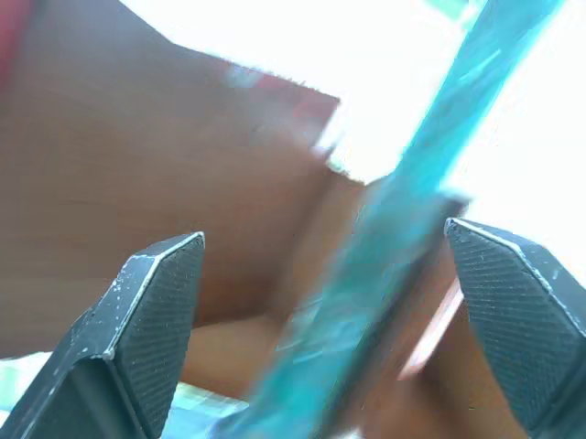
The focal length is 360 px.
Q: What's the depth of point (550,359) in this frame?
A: 66 mm
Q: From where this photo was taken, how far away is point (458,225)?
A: 104 mm
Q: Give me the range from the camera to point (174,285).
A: 83 mm
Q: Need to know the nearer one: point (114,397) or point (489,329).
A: point (114,397)
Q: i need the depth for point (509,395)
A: 78 mm
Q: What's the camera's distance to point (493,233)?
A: 88 mm
